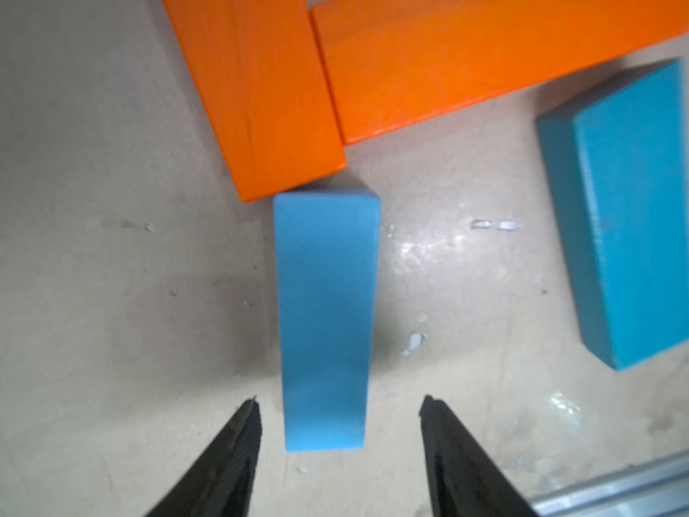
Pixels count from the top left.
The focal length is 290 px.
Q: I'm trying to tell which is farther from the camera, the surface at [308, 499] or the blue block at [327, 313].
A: the surface at [308, 499]
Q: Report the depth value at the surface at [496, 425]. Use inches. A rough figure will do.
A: It's roughly 5 inches from the lens.
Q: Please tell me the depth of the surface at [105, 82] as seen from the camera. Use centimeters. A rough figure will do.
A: Looks like 7 centimeters.
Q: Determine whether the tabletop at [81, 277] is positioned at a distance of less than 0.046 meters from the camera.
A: No
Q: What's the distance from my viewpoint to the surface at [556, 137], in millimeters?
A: Depth: 77 millimeters.
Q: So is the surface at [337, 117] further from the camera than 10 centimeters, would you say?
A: No
